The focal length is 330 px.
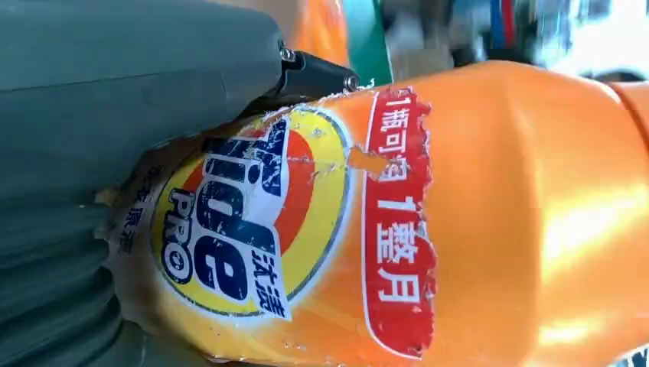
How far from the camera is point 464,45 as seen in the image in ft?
2.124

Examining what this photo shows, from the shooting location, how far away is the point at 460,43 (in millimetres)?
649
